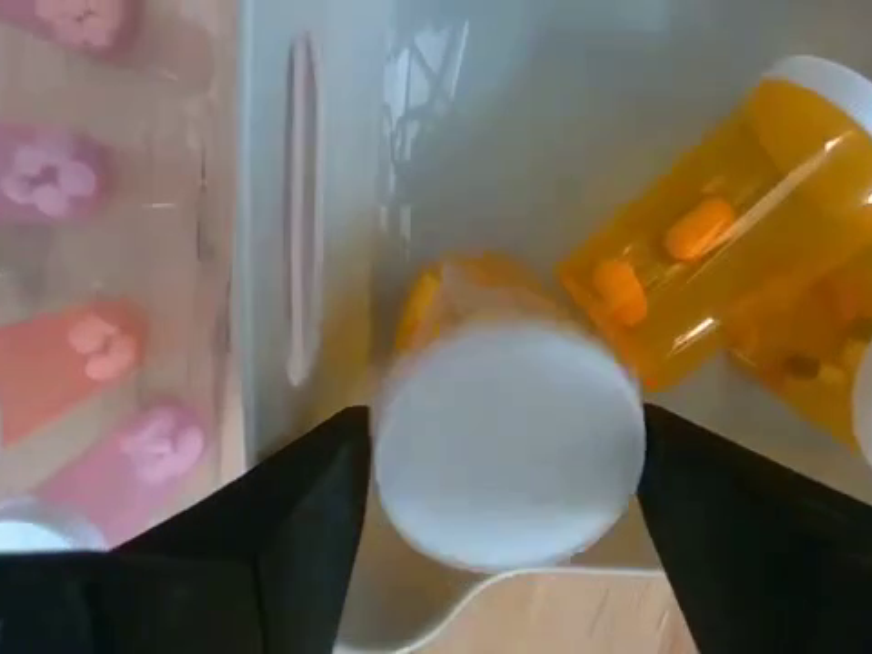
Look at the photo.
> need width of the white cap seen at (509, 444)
That'd be about 40 millimeters.
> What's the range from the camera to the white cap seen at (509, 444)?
88 millimeters or so.
